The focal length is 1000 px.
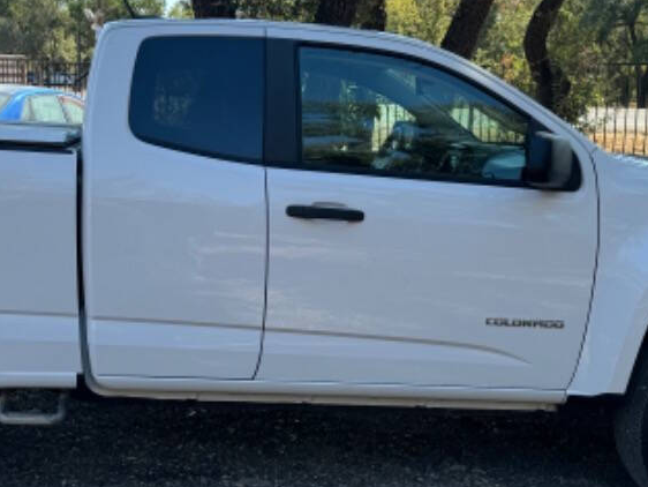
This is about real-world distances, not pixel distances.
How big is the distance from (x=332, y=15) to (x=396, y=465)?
4.14 metres

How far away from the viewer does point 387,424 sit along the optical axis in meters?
5.33

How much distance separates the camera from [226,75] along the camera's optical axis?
4095 millimetres

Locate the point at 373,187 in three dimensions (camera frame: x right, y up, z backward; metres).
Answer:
(0.19, 0.22, -4.02)

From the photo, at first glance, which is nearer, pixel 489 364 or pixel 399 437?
pixel 489 364

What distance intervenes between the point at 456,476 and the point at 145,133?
6.91 ft

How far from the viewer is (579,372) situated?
4.23m

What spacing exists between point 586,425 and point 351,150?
7.59ft

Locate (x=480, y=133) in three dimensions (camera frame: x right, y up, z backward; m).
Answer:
(0.63, 0.45, -4.24)

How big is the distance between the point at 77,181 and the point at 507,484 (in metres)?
2.34

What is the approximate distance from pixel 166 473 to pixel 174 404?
0.81 meters

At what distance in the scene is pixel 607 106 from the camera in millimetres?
15536

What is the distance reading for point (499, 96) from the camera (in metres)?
4.23

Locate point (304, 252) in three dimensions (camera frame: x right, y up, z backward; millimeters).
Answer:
(-79, -34, -3956)

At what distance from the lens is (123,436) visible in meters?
4.94

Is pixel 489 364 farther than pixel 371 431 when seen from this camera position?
No

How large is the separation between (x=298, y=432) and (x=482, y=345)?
1.34 m

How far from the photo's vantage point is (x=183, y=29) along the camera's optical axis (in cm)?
414

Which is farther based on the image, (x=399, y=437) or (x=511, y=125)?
(x=399, y=437)

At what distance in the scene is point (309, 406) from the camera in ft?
18.1

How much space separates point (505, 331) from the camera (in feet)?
13.6
